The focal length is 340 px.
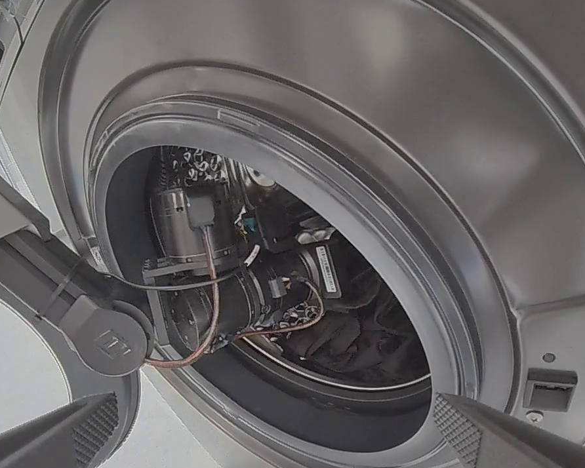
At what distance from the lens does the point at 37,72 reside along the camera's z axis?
19.3cm

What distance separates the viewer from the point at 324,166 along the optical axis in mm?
126

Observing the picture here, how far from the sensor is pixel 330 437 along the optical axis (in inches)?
11.37

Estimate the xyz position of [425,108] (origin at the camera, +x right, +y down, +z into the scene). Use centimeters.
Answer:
(4.1, -3.8, 9.7)

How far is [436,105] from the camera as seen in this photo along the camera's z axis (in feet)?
0.308

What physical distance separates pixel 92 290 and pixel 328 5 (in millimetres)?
216

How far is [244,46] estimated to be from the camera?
0.117m

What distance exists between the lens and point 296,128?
0.127 metres

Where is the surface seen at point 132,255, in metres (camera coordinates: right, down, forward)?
(-0.155, 0.021, 0.310)

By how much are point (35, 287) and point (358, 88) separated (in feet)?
0.736

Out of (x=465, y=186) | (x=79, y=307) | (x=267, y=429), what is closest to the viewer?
(x=465, y=186)

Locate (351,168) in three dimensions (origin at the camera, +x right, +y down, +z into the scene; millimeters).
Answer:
(22, -24, 123)

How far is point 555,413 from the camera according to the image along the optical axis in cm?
12.3

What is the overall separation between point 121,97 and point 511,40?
0.188 m

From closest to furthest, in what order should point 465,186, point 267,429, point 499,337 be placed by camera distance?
point 465,186
point 499,337
point 267,429

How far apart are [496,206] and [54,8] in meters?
0.241

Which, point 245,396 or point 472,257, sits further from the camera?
point 245,396

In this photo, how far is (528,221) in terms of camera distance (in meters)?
0.096

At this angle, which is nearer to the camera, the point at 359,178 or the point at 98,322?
the point at 359,178

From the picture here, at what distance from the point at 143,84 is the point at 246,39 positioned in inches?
2.96

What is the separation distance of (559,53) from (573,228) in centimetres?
5.2

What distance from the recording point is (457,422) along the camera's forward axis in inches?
3.40

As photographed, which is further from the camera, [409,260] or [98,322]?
[98,322]
